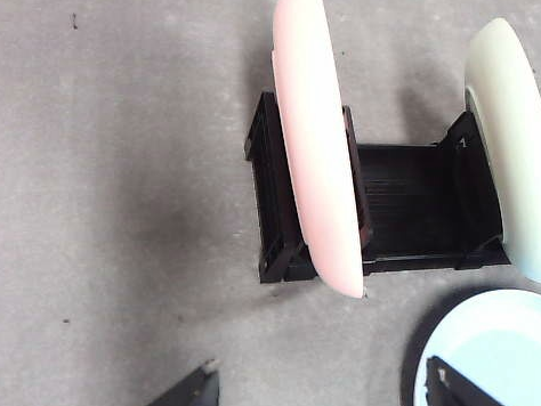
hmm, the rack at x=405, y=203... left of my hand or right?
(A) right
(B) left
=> A
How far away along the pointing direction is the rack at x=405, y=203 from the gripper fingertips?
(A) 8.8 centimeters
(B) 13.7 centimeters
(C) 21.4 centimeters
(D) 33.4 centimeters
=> D
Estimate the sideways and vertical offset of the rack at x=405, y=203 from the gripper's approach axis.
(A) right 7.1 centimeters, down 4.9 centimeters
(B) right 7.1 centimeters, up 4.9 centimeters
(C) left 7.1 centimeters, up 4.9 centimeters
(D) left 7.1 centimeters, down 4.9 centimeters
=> A
